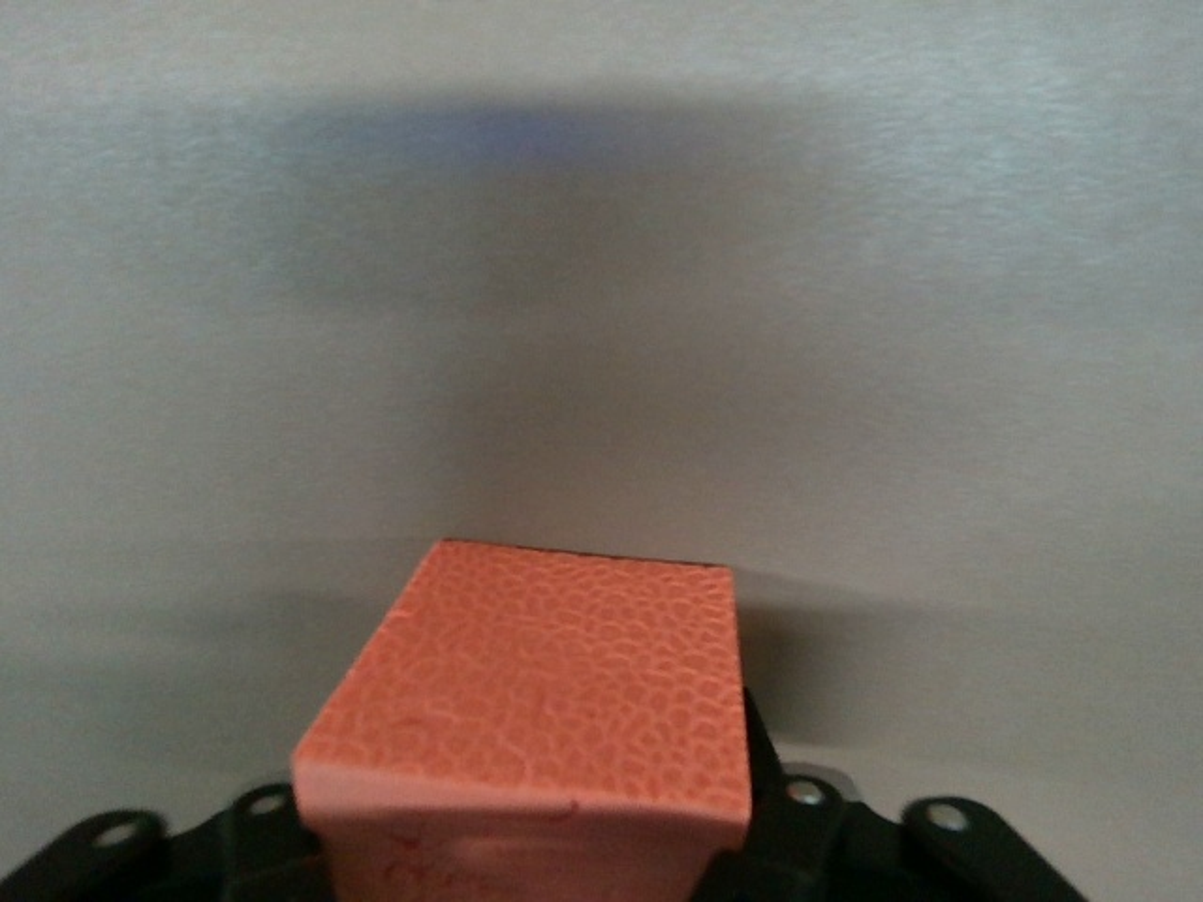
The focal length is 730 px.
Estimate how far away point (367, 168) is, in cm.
12.4
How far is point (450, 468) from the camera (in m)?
0.143
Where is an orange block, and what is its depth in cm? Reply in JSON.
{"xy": [529, 741], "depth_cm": 10.5}
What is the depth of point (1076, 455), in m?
0.125
